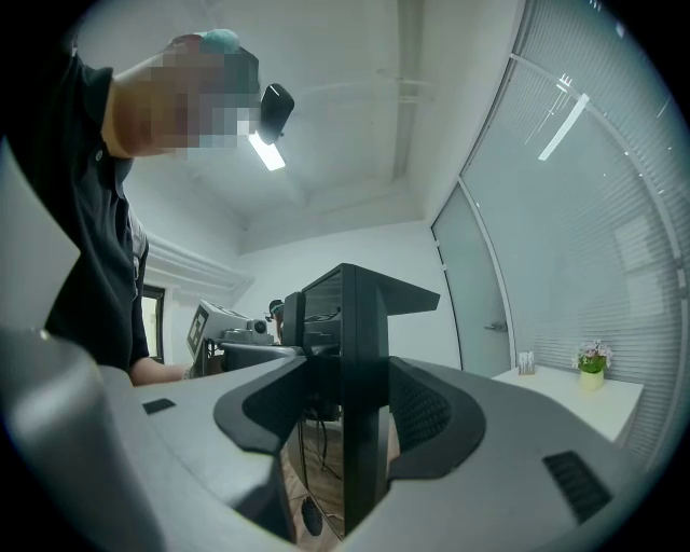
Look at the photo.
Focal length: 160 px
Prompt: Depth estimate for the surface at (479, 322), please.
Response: Roughly 1.256m

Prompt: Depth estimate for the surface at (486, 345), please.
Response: Roughly 1.139m

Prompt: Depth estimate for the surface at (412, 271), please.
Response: Roughly 1.990m

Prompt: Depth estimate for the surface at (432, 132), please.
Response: Roughly 1.265m

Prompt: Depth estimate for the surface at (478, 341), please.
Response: Roughly 1.277m

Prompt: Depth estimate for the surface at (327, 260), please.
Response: Roughly 2.228m

